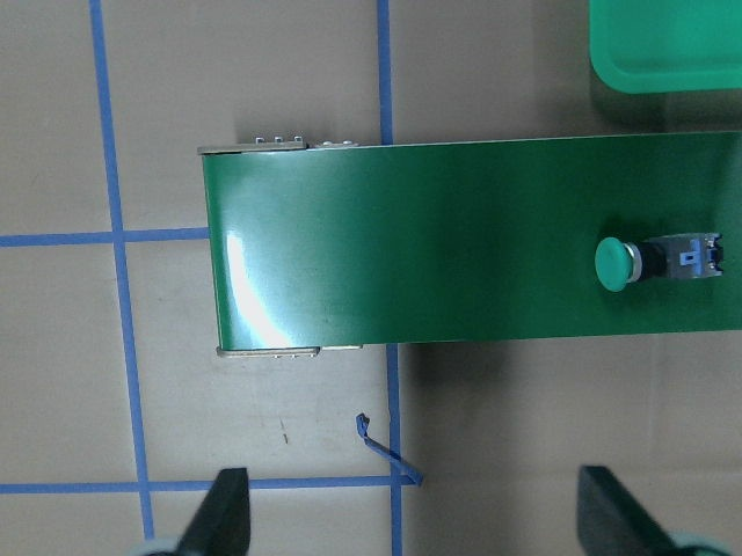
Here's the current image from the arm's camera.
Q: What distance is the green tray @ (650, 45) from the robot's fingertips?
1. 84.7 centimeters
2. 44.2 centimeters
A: 2
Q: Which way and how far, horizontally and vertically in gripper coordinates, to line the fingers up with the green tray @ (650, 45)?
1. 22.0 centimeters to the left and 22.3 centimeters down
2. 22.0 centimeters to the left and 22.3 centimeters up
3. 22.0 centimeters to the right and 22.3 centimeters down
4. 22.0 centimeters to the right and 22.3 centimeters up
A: 4
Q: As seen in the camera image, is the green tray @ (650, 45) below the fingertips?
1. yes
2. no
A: 2
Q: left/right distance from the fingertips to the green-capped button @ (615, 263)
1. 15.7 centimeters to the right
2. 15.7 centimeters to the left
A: 1
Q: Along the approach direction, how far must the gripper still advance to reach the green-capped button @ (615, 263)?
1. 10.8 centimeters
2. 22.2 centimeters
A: 2
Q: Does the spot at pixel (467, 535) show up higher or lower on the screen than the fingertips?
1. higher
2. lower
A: 2
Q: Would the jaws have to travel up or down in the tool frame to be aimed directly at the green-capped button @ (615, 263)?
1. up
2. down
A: 1
